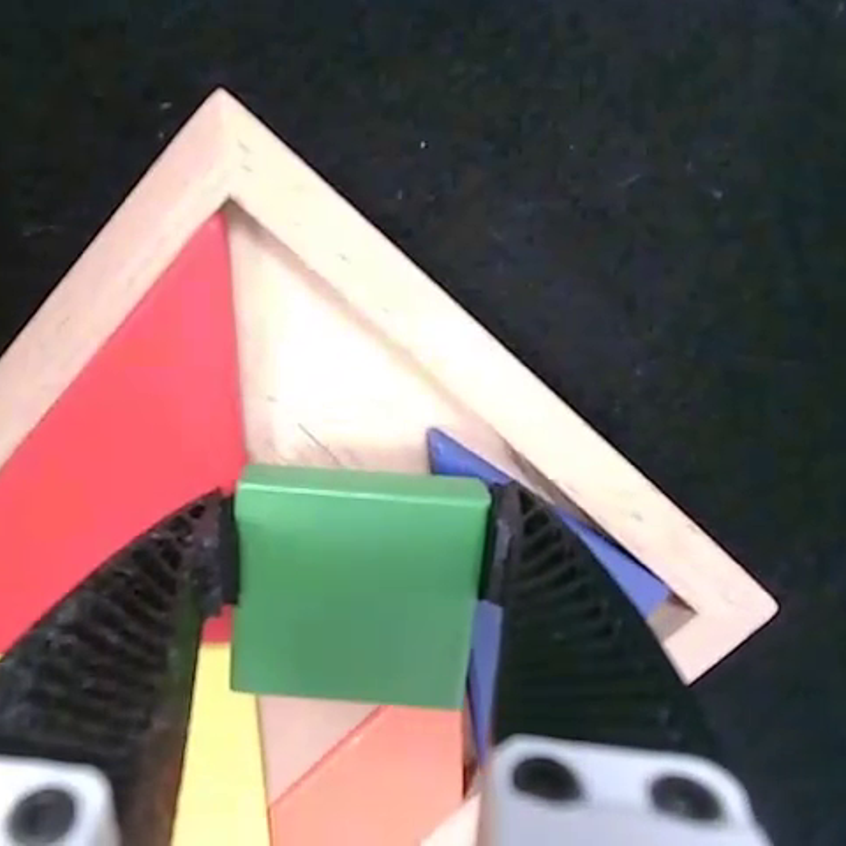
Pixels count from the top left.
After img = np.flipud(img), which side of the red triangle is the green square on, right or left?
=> Right
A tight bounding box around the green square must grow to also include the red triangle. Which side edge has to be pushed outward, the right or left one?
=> Left
